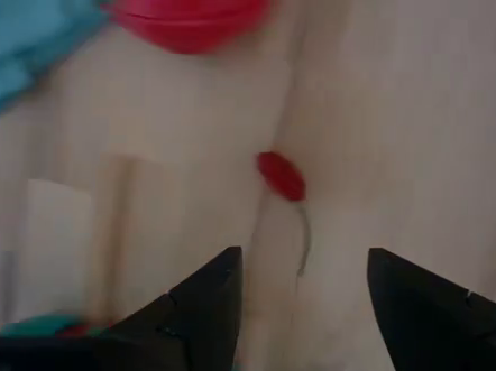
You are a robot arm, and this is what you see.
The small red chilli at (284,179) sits 18.8 cm from the camera.
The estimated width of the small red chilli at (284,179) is 1.6 cm.
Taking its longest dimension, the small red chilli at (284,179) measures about 3.3 cm.
